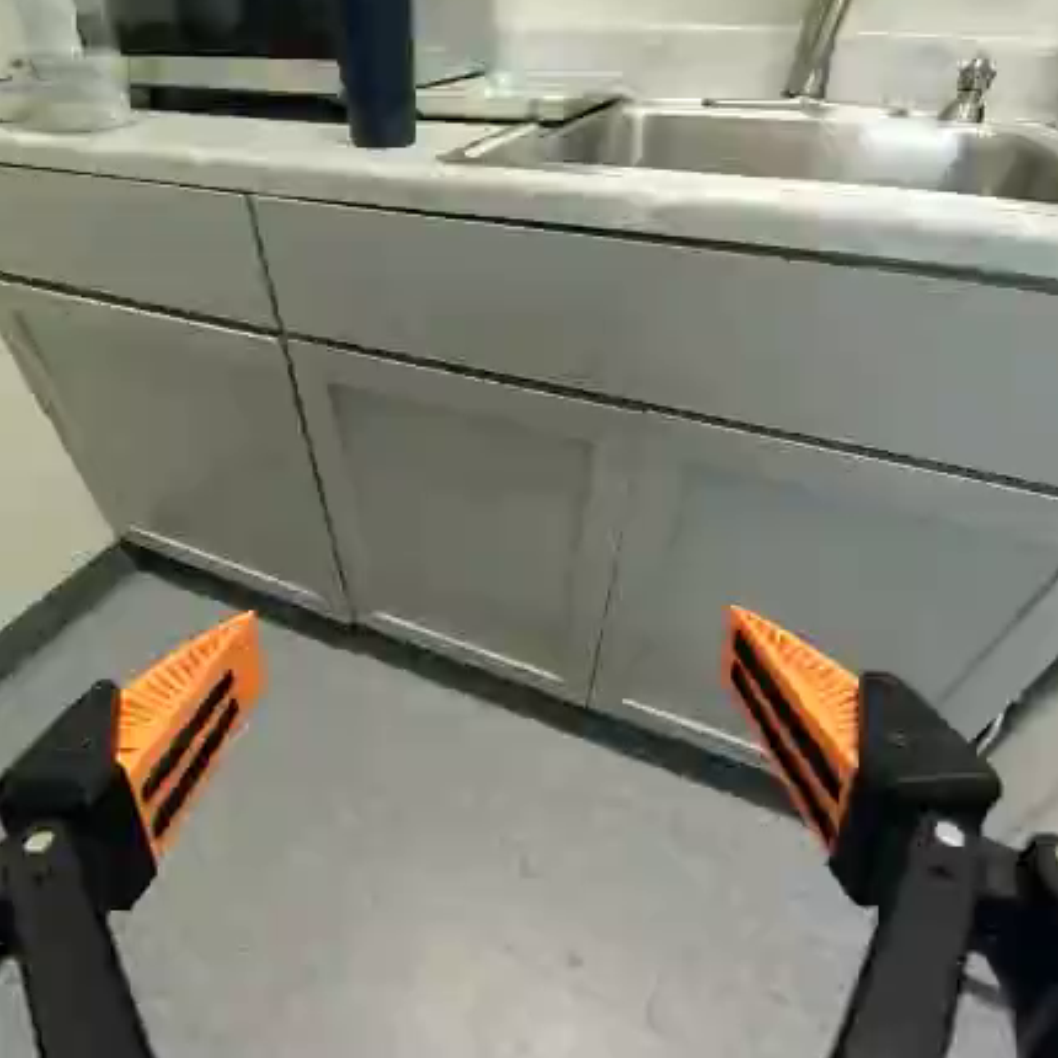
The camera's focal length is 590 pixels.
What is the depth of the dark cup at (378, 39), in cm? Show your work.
True size ≈ 7.3 cm
Endpoints: (337, 41), (411, 38)
Size in the image = sqrt((411 - 337)^2 + (41 - 38)^2) = 74 px
Distance = focal length * true size / size in the image = 590 * 7.3 / 74 = 58.2 cm
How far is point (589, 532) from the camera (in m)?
0.760
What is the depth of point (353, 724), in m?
1.057
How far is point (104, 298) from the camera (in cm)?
83.8
